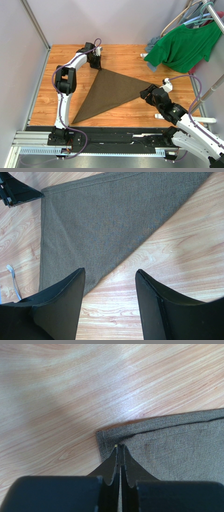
How far is the napkin seen at <198, 445> from where the picture was taken?
19.6 centimeters.
Tell me the distance from the viewpoint to the spot at <24, 420>.
12.4 centimeters.
From where this photo was taken, how far away is the spot at <54, 387>?
12.2 centimeters.
Find the depth of the spot at <38, 460>.
13.8 centimeters.
Give me the range from the camera to the spot at <21, 458>.
13.3 centimeters.
